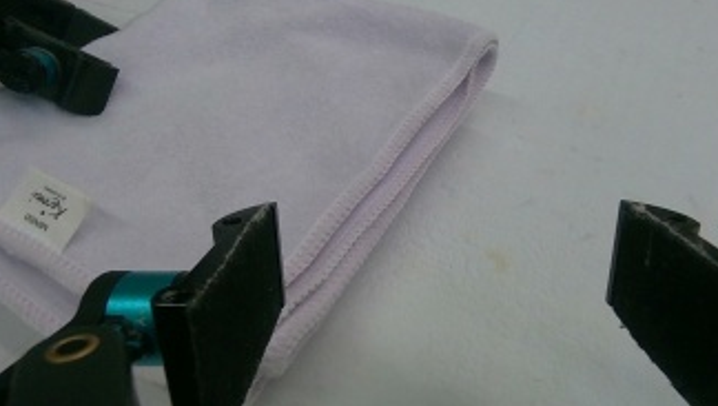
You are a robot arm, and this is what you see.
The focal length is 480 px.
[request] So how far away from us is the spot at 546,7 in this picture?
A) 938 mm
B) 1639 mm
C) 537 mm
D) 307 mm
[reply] D
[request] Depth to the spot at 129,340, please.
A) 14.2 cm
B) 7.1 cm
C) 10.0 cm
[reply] B
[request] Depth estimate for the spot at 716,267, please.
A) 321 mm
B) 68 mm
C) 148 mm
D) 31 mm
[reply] B
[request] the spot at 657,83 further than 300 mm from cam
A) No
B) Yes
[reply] A
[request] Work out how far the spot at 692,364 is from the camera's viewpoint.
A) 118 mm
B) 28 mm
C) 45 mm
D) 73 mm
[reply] D
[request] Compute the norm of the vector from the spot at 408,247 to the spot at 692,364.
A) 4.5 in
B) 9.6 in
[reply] A
